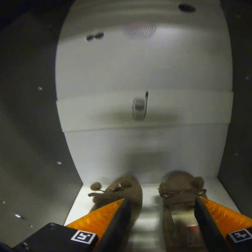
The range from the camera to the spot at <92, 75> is 24.8 centimeters.
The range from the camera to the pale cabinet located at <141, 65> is 23.0 centimeters.
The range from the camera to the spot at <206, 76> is 21.6 centimeters.
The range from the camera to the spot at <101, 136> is 28.8 centimeters.
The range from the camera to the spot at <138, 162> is 29.8 centimeters.
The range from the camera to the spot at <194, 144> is 26.4 centimeters.
